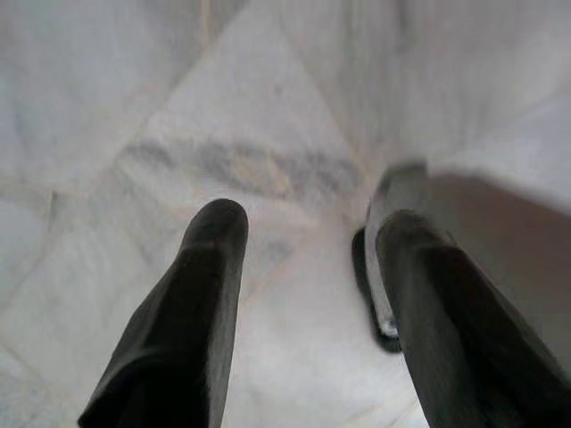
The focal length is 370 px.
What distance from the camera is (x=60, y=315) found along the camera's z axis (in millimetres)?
619

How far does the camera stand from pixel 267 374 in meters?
0.589

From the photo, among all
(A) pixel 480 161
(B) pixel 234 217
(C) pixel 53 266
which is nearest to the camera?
(B) pixel 234 217

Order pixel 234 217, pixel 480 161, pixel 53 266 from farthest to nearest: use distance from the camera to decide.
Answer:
pixel 53 266 > pixel 480 161 > pixel 234 217

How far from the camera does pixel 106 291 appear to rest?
1.985 ft

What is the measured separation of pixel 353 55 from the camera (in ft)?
1.766

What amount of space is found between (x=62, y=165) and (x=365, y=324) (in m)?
0.563

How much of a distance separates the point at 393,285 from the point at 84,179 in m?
0.634

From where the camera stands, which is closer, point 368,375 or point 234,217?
point 234,217

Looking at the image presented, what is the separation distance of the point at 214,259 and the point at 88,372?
0.691 meters

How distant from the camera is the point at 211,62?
1.837 ft

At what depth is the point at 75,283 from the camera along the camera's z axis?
61.2 cm

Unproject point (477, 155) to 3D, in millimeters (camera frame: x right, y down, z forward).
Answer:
(270, -88, 527)

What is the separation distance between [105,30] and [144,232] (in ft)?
1.092

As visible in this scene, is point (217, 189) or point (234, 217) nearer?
point (234, 217)

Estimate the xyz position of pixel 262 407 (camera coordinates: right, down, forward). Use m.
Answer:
(-0.051, 0.316, 0.594)

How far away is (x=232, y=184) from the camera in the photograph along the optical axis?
1.870 feet

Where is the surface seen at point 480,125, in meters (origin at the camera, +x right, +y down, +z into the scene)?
(0.273, -0.133, 0.525)

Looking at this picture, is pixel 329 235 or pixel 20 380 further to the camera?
pixel 20 380

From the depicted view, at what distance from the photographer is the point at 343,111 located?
21.45 inches

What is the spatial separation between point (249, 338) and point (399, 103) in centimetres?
43.5

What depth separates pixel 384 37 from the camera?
532 mm

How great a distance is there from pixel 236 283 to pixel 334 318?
1.671ft
